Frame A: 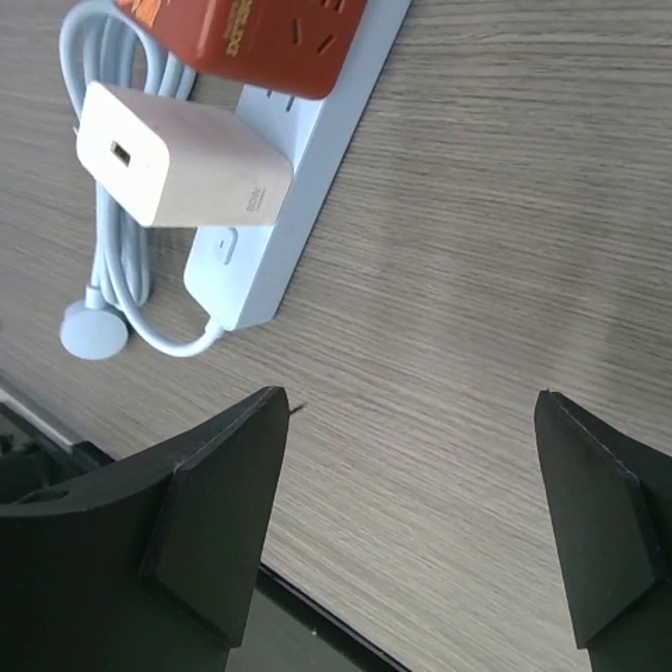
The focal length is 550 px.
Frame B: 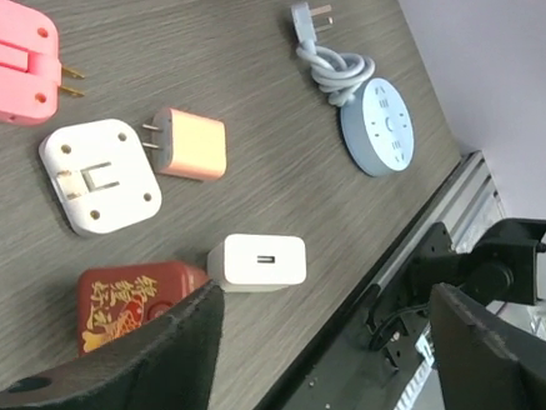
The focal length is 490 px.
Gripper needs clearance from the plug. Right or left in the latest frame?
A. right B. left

A. right

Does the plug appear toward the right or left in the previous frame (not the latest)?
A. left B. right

A. left

